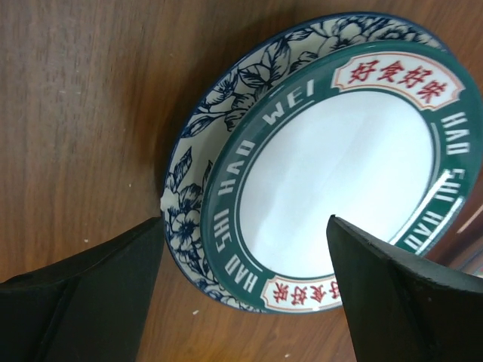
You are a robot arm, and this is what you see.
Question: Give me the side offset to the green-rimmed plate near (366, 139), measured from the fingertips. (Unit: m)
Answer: 0.078m right

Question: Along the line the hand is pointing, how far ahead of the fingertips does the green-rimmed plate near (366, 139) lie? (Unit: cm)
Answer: 6.3cm

